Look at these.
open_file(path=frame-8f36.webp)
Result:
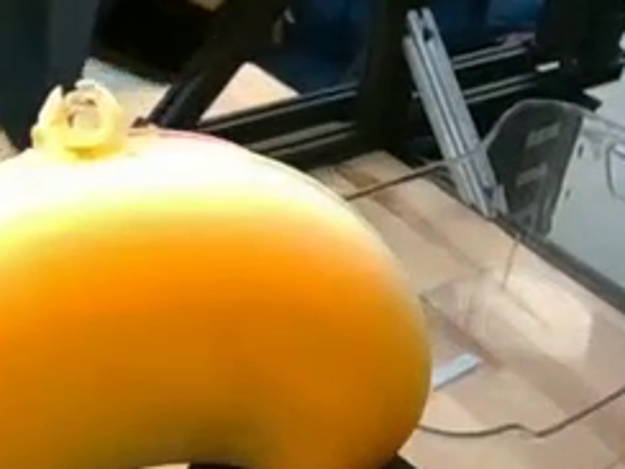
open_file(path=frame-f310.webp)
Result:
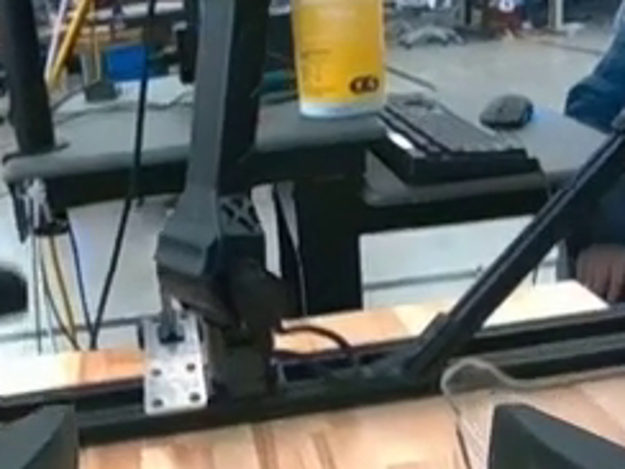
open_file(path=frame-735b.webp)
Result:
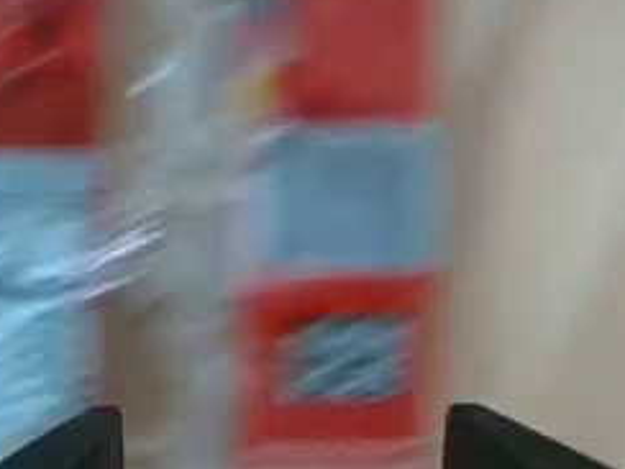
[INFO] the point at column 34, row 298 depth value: 13.2 cm
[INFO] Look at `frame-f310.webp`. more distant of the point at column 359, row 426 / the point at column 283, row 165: the point at column 283, row 165
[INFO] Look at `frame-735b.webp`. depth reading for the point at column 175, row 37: 13.4 cm
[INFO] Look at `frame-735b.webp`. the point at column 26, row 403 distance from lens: 13.5 cm
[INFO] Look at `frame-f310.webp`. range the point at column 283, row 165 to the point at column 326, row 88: 11.6 cm
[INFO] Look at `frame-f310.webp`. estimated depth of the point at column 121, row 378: 71.4 cm
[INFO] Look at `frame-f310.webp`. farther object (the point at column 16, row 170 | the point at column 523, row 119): the point at column 523, row 119
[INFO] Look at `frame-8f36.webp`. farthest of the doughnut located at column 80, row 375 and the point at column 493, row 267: the point at column 493, row 267
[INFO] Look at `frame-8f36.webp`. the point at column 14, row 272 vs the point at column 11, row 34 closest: the point at column 14, row 272
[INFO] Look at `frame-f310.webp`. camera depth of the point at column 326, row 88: 102.4 cm
